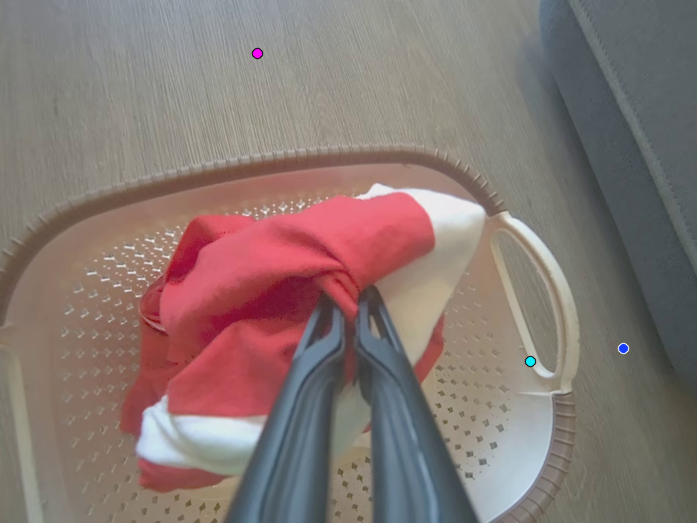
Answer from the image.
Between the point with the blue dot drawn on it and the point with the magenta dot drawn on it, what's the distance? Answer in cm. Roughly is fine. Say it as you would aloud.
Fifty-four centimetres
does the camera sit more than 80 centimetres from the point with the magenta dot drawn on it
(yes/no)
No
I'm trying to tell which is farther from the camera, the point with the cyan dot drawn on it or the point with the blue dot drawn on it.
The point with the blue dot drawn on it
